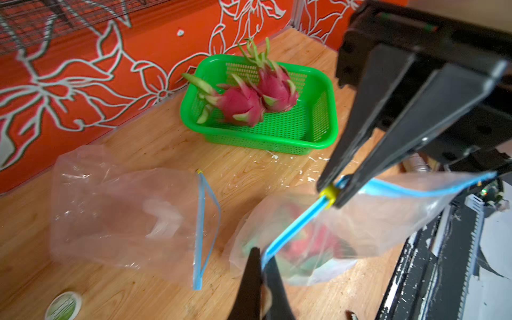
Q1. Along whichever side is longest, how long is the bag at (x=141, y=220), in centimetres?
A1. 36.8

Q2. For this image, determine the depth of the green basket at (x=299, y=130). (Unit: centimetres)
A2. 53.3

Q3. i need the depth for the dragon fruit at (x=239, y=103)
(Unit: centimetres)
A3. 44.2

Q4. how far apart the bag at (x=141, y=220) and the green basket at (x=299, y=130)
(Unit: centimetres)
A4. 44.9

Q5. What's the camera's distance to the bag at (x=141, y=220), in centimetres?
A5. 38.5

